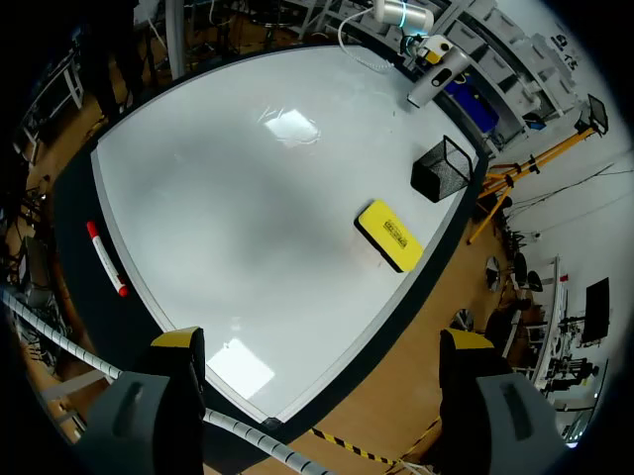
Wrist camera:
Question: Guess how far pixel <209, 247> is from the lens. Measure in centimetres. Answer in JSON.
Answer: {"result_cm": 23.0}

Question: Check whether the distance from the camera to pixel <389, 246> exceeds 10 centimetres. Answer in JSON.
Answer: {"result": true}

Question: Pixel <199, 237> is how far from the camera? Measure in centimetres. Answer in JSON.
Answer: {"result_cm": 22.9}

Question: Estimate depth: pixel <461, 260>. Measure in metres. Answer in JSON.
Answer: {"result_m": 1.468}

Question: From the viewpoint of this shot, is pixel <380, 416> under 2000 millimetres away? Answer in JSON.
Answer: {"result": true}

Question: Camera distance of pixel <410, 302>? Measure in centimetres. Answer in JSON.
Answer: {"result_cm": 30.4}

